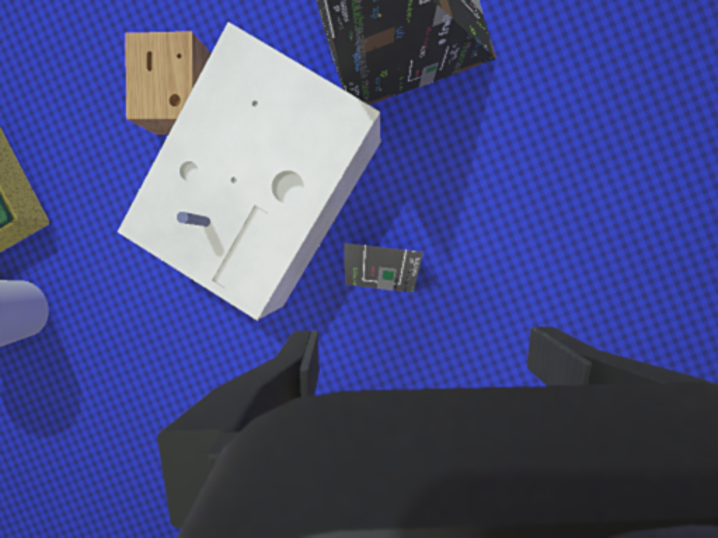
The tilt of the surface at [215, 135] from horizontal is 0°.
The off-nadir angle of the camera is 5°.
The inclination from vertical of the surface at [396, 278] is 46°.
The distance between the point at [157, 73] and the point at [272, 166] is 13.3 centimeters.
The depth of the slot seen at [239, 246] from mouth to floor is 0.3 centimeters.
